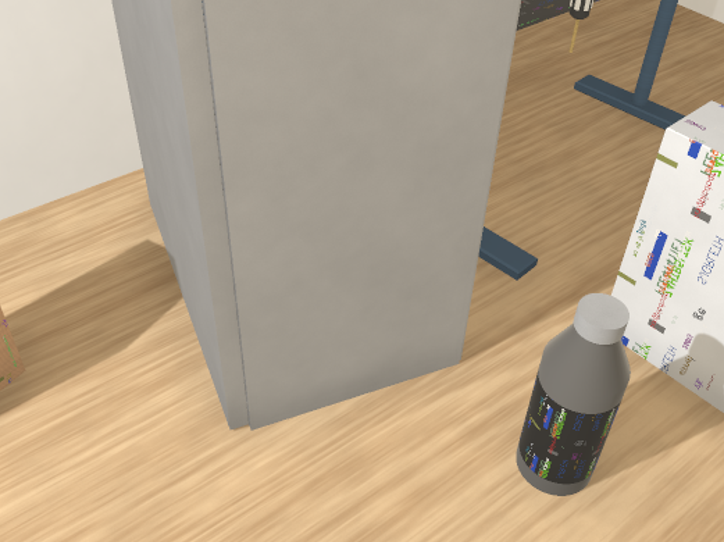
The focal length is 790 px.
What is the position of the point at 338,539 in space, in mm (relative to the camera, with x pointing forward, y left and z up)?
(520, 15, -176)

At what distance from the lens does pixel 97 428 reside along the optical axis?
0.58m

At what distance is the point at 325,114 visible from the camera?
425 mm

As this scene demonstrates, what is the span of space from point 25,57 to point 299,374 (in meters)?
0.64

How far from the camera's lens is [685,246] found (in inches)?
22.07

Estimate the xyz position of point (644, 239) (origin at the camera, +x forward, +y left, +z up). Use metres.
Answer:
(0.587, -0.212, 0.023)

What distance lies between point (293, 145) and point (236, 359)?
16.9 centimetres

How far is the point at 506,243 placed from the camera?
0.72 metres

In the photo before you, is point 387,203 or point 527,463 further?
point 527,463

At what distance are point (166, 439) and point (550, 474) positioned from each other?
27.3 centimetres

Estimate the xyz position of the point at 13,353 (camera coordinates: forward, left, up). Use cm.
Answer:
(59.7, 26.2, -6.2)

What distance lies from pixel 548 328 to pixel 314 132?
32.3 cm

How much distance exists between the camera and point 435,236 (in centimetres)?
52.4

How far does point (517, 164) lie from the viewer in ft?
2.76

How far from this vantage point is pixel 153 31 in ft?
1.43

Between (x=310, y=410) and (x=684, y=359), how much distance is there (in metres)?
0.29

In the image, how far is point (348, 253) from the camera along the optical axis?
501mm

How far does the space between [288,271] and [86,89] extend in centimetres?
67.7

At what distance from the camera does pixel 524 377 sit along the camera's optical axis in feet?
2.05
